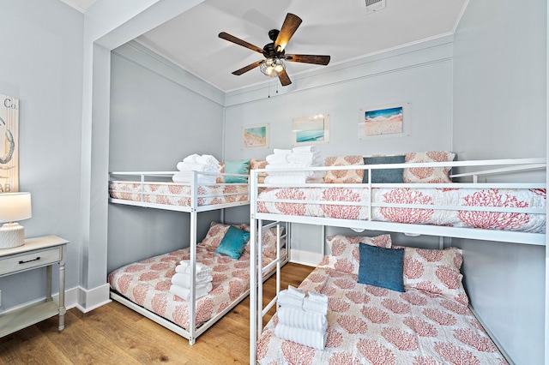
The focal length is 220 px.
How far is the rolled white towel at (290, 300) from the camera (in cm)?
141.5
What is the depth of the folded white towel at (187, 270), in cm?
196.5
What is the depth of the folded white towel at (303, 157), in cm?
158.5
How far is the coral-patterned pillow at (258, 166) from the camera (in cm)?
319.3
